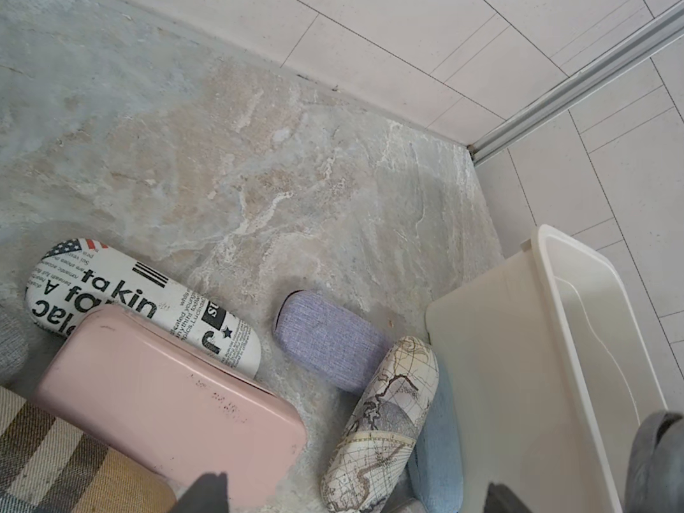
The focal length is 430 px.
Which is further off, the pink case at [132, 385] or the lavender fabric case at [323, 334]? the lavender fabric case
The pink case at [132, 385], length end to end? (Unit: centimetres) approx. 15.9 cm
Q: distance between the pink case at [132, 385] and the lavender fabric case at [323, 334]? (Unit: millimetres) approx. 162 mm
